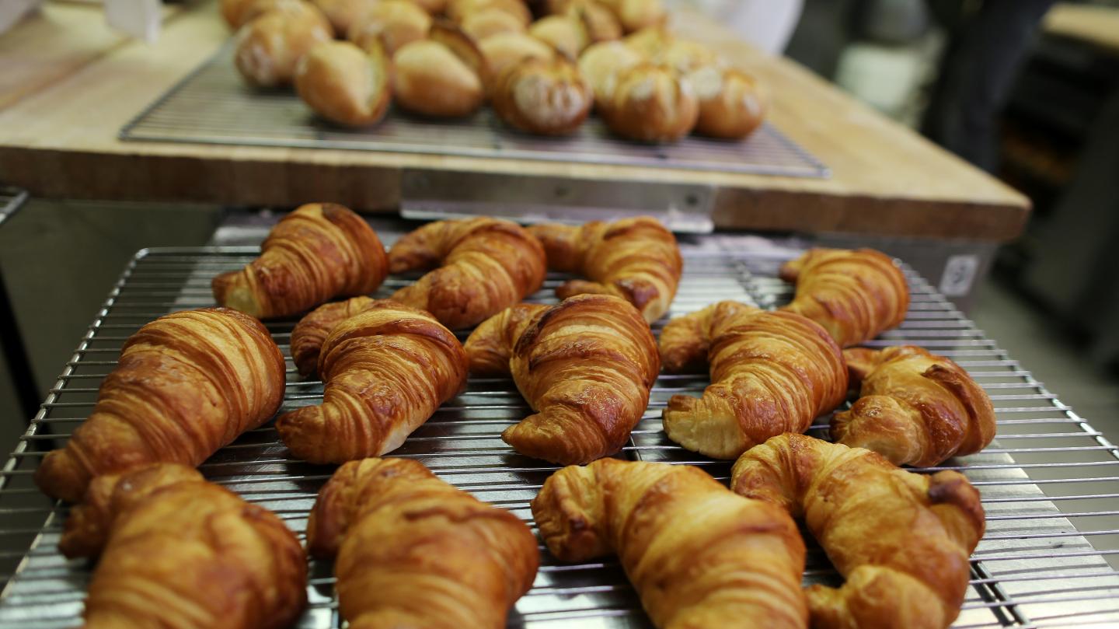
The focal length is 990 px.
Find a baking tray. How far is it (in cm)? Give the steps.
Pixel: (478, 134)
Edge pixels: (137, 117), (825, 167)
Apparent size = √((825 − 137)² + (167 − 117)²) = 690 px
Physical size ≈ 47.5 cm
Distance = focal length × physical size ÷ apparent size = 990 × 47.5 ÷ 690 = 68.2 cm
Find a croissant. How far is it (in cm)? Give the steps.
Pixel: (172, 397)
Edge pixels: (37, 483), (270, 337)
Apparent size = √((270 − 37)² + (483 − 337)²) = 275 px
Physical size ≈ 11.5 cm
Distance = focal length × physical size ÷ apparent size = 990 × 11.5 ÷ 275 = 41.4 cm
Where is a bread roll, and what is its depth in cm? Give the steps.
Pixel: (543, 96)
Edge pixels: (491, 94), (592, 99)
Apparent size = √((592 − 491)² + (99 − 94)²) = 101 px
Physical size ≈ 6.9 cm
Distance = focal length × physical size ÷ apparent size = 990 × 6.9 ÷ 101 = 67.6 cm
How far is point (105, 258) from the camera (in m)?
0.627
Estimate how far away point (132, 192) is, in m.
0.609
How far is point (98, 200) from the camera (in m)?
0.612
